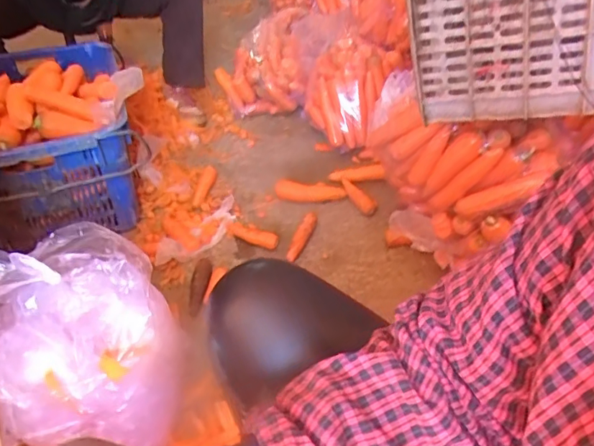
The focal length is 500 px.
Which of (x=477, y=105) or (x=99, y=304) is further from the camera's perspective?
(x=477, y=105)

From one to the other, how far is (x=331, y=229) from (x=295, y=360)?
0.773 meters

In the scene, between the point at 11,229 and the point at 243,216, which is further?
the point at 243,216

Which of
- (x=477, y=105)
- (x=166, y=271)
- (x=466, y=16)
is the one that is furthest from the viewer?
(x=166, y=271)

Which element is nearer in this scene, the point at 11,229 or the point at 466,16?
the point at 466,16

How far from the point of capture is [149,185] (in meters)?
1.465

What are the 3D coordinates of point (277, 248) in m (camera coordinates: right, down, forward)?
(-0.046, 0.062, 1.220)

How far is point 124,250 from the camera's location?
67.1 centimetres

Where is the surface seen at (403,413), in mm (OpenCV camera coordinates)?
(69, 124, 328)

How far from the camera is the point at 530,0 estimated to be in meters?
0.677

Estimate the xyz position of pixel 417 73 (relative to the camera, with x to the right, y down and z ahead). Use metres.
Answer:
(0.187, -0.231, 0.781)

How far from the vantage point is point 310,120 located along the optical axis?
167.0 centimetres

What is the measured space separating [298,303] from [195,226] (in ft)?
2.646

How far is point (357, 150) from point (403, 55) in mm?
310

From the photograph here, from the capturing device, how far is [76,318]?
669 mm

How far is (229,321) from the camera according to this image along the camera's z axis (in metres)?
0.473

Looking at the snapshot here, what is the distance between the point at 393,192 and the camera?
1.318 meters

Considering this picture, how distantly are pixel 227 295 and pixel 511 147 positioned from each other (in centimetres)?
61.7

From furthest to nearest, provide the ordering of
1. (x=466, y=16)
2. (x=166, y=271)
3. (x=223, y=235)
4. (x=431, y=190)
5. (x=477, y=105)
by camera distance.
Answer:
(x=223, y=235) → (x=166, y=271) → (x=431, y=190) → (x=477, y=105) → (x=466, y=16)

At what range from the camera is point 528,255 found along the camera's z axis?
0.294 metres

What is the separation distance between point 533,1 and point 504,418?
0.584 meters

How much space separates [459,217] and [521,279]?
27.40 inches

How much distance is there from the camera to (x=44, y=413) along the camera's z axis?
61.4cm
